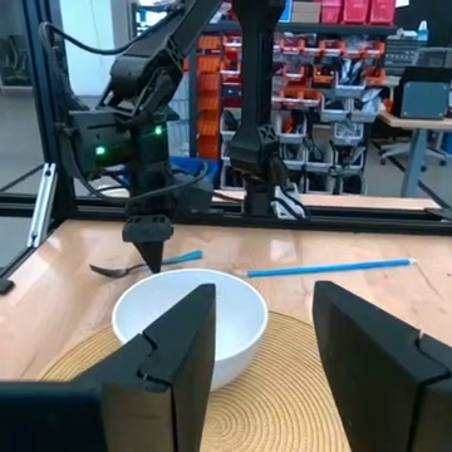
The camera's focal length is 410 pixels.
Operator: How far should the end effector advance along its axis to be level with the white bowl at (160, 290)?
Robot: 0.304 m
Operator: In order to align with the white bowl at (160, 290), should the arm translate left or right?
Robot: left
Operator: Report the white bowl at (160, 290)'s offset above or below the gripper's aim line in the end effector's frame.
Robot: 0.171 m down
